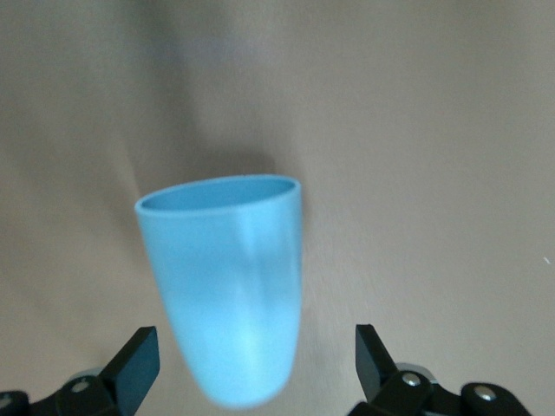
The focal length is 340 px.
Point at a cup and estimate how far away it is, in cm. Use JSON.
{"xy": [222, 237], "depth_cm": 14.7}
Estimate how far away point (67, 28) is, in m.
0.175
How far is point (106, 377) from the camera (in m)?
0.112
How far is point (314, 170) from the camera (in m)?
0.201
